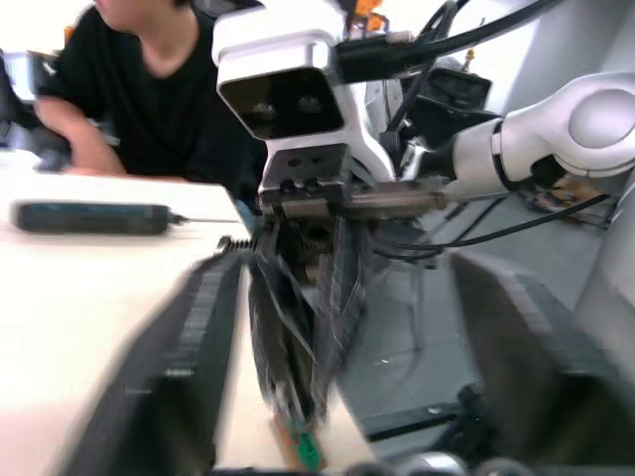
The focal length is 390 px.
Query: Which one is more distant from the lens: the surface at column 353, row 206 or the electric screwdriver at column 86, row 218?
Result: The electric screwdriver at column 86, row 218
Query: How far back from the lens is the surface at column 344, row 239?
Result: Approx. 15.3 cm
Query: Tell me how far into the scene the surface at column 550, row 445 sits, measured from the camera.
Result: Approx. 6.3 cm
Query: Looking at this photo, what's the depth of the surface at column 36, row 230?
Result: Approx. 45.6 cm
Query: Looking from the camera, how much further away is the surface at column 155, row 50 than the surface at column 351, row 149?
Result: Approx. 65.4 cm
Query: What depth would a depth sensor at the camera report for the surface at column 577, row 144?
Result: Approx. 26.6 cm
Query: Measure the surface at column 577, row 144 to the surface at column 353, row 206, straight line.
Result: Approx. 20.3 cm
